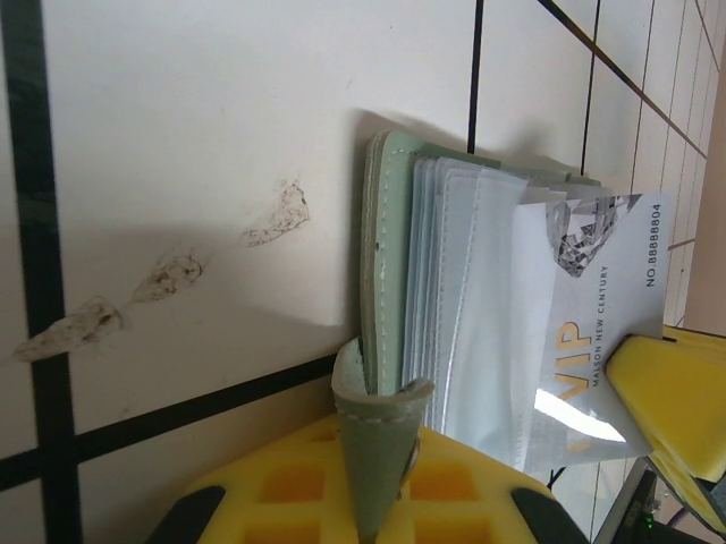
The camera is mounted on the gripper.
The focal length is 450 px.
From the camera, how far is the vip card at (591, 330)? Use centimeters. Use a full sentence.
The estimated depth of the vip card at (591, 330) from the camera is 13.4 centimeters.
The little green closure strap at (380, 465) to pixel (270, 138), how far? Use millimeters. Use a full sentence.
The distance from the little green closure strap at (380, 465) to pixel (270, 138) is 53 millimeters.
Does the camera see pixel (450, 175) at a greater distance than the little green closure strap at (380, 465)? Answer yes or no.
yes
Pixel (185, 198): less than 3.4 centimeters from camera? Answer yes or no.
no
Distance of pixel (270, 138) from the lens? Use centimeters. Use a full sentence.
Along the camera's viewing axis, pixel (270, 138) is 7.4 centimeters out.
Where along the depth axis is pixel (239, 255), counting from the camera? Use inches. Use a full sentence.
The camera is separated from pixel (239, 255) by 2.8 inches.
